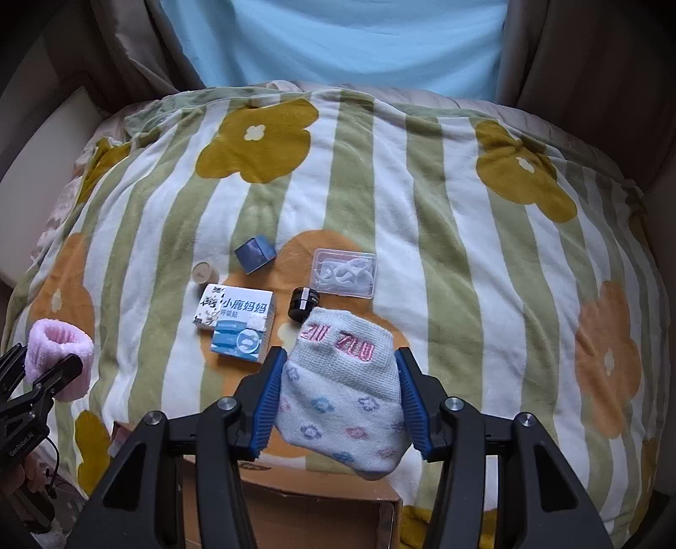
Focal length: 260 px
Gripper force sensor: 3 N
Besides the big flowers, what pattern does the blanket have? The blanket has green and white stripes.
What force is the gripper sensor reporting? The gripper force sensor reports 3 N.
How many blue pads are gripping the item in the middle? Two blue pads are gripping it.
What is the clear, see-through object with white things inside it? A small plastic box
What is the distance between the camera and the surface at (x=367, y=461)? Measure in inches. around 3.3 inches
